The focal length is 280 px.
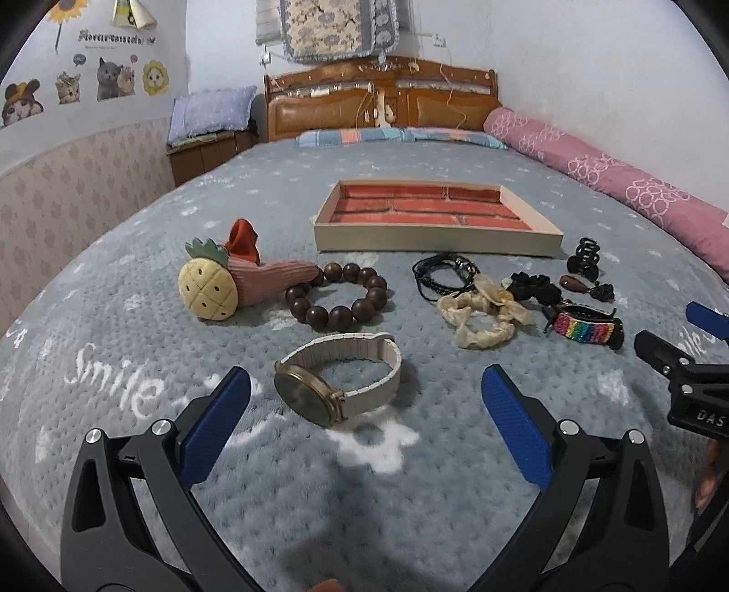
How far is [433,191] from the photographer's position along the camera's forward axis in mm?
516

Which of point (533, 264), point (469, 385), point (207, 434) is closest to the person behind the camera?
point (207, 434)

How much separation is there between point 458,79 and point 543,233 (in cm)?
208.6

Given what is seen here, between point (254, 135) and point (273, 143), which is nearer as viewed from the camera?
point (273, 143)

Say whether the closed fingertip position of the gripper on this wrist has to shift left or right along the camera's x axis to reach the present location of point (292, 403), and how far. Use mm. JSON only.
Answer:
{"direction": "left", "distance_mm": 43}

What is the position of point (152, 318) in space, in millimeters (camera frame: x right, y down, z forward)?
(-218, 29, 228)

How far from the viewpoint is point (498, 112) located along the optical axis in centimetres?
151.7

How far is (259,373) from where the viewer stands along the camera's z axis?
183 millimetres

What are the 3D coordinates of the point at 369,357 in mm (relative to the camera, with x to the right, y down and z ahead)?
(4, 47, 193)

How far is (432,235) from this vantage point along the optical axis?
0.321 m

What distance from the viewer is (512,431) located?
7.9 centimetres

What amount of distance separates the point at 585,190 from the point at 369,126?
4.966 feet

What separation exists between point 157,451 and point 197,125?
2165mm

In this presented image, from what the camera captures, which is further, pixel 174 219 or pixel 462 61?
pixel 462 61

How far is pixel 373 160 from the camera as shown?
901mm

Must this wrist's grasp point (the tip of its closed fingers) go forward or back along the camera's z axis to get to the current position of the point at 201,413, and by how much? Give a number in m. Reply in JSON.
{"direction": "back", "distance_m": 0.057}

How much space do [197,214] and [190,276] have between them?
38.5 centimetres

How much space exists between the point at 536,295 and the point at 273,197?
52.8cm

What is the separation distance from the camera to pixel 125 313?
0.764 feet

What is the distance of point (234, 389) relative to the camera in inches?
3.76

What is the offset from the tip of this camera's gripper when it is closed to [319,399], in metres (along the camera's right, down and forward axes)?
(-0.024, 0.023, 0.010)

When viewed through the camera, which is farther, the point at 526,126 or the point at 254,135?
the point at 254,135

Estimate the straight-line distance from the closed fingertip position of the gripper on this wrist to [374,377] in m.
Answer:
0.055

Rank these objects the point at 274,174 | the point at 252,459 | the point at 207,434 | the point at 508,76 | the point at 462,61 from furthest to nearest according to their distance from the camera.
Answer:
the point at 462,61
the point at 508,76
the point at 274,174
the point at 252,459
the point at 207,434

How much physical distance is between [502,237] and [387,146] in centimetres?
110.9

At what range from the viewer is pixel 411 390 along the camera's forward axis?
17.0 centimetres

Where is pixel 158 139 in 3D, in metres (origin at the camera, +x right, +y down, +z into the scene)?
(-1.460, -1.069, 1.383)
